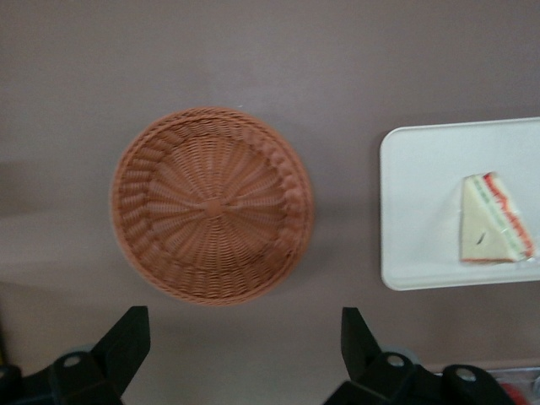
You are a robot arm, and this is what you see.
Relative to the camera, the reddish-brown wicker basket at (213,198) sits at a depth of 20.0 inches.
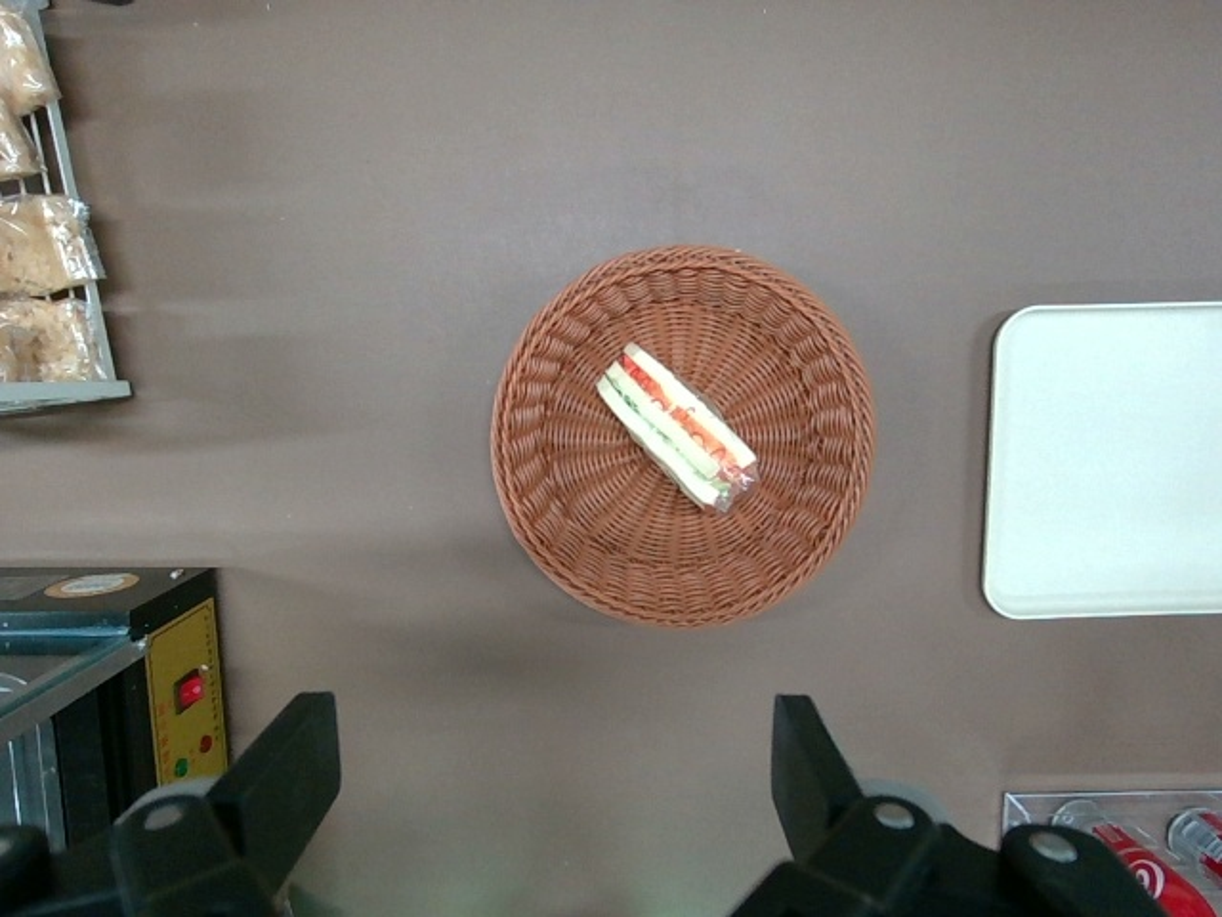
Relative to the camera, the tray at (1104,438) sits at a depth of 24.4 inches.
